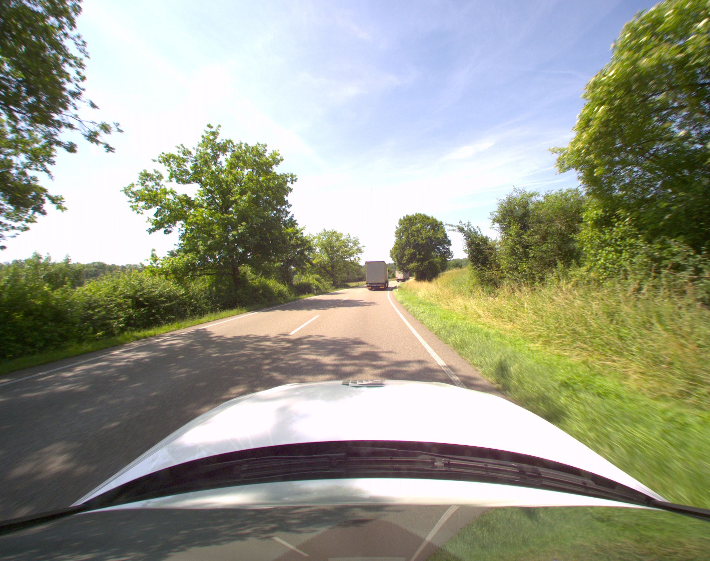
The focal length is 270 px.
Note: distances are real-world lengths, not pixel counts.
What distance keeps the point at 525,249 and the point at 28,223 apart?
17.1 meters

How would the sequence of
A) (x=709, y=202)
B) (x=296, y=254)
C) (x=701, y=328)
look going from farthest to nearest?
(x=296, y=254) > (x=709, y=202) > (x=701, y=328)

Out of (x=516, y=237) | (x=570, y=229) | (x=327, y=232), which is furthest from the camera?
(x=327, y=232)

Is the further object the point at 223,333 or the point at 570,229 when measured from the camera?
the point at 570,229

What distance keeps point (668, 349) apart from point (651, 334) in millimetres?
243

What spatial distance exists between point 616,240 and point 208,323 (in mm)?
13696

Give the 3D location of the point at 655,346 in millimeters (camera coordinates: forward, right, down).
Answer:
(3505, 3904, 883)

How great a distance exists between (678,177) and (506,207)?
5.69m

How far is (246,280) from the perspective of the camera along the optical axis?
18508 millimetres

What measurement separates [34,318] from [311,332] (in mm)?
6668

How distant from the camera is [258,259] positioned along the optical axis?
1897 cm

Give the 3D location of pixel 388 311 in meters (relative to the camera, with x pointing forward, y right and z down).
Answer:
(12.93, 1.37, 1.57)

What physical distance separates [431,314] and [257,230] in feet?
45.2

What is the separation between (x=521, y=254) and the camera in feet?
37.3

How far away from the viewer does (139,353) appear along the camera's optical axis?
5991 millimetres

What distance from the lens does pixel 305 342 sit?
663 centimetres

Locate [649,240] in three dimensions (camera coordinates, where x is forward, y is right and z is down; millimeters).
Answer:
(6027, 6558, -872)

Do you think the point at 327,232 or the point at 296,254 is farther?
the point at 327,232

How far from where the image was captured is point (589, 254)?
742 centimetres

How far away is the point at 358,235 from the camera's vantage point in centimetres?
5113

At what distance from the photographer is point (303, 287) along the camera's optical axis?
107 ft

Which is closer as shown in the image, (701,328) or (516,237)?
(701,328)

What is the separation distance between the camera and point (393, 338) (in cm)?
692
